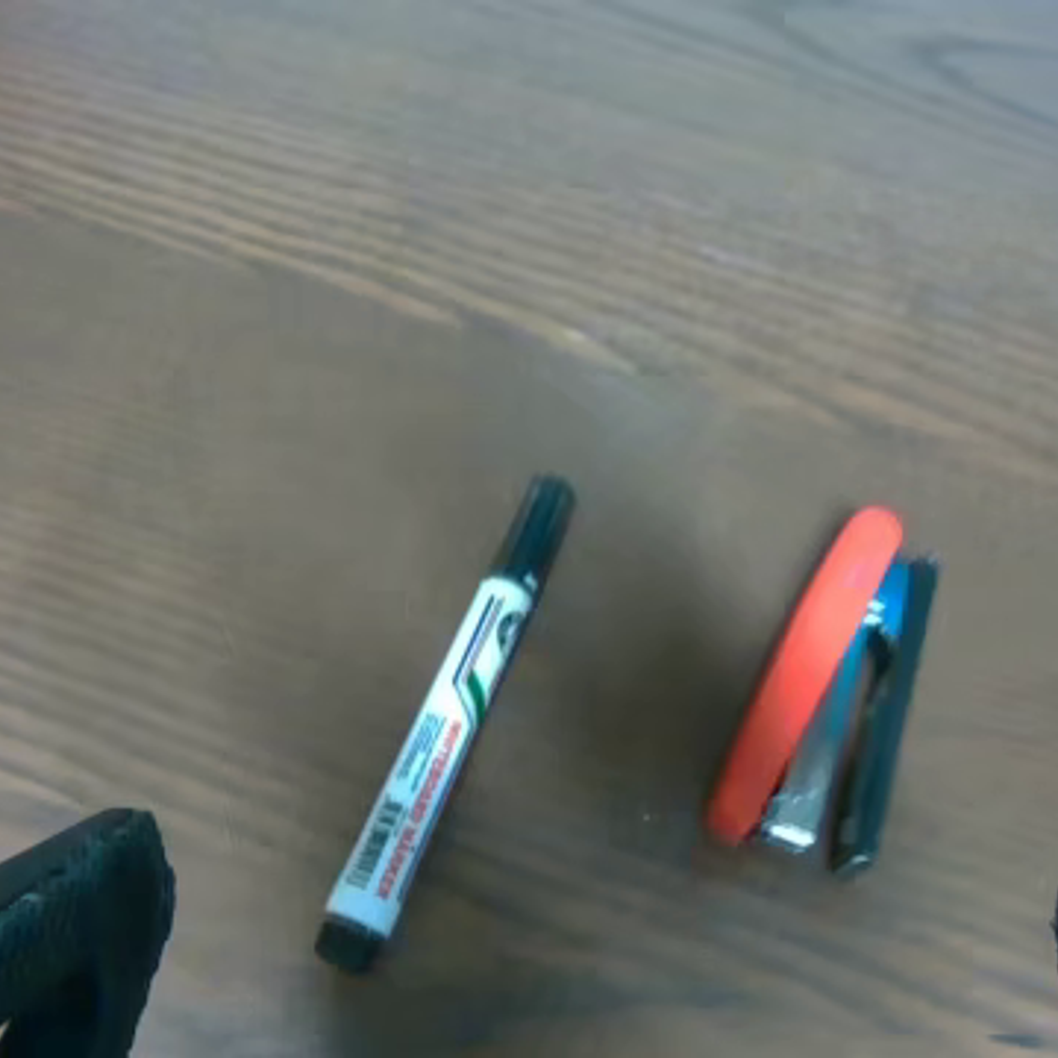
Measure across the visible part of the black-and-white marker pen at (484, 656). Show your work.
Actual size ≈ 13.8 cm
Edges: (336, 965), (566, 486)
Apparent size = √((566 - 336)² + (965 - 486)²) = 531 px
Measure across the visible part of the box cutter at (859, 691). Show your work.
Actual size ≈ 4.1 cm
Edges: (768, 666), (910, 705)
Apparent size = √((910 - 768)² + (705 - 666)²) = 147 px
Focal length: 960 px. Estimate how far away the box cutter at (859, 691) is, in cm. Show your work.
Depth = focal length × actual size / apparent size = 960 × 4.1 / 147 = 26.8 cm
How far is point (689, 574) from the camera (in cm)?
28.2
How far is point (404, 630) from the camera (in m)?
0.260
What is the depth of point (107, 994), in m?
0.087
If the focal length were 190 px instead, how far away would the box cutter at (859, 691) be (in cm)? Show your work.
Depth = focal length × actual size / apparent size = 190 × 4.1 / 147 = 5.3 cm
